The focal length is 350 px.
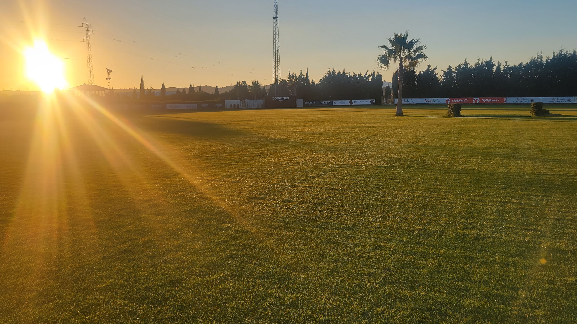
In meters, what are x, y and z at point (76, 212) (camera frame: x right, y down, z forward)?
(-3.45, 0.81, 5.63)

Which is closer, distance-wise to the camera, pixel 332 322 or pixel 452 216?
pixel 332 322

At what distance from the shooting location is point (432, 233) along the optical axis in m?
4.45

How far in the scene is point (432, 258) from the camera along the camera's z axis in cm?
377

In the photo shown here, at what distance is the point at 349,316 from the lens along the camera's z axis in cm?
283

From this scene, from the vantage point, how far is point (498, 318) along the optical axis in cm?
279

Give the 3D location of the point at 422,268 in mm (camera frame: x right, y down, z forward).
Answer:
(1367, 1082, 3564)

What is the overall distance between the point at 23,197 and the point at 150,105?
4899 cm

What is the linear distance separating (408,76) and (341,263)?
76.8 metres

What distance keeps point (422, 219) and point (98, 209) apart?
16.8 feet

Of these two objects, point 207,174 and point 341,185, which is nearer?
point 341,185

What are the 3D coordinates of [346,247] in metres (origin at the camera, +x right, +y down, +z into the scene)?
(0.68, 1.00, 4.09)

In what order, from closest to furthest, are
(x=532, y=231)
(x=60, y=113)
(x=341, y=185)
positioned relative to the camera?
1. (x=532, y=231)
2. (x=341, y=185)
3. (x=60, y=113)

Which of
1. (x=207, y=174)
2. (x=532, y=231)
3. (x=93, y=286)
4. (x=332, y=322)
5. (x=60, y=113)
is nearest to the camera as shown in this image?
(x=332, y=322)

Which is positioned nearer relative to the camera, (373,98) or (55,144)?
(55,144)

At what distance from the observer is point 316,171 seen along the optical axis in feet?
27.2

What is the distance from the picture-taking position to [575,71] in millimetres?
61423

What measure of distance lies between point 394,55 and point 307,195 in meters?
33.7

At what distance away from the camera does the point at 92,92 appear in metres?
70.1

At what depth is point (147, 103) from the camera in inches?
2097

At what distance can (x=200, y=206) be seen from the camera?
18.9ft

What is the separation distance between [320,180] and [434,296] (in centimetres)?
441

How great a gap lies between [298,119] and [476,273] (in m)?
24.2
